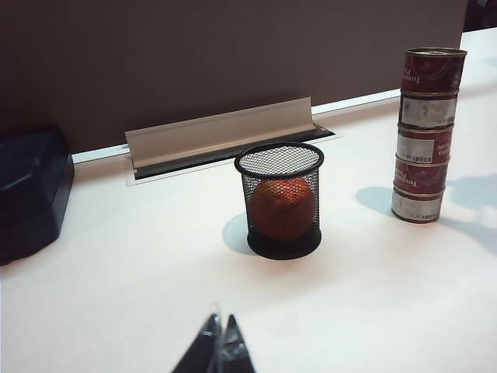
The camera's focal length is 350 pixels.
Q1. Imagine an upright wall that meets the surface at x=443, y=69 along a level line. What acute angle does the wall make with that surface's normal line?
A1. 90 deg.

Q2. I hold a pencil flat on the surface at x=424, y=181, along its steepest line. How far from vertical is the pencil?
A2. 2 deg.

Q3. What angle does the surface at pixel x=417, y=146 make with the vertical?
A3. 1 deg.

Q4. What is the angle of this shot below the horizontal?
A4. 27 deg.

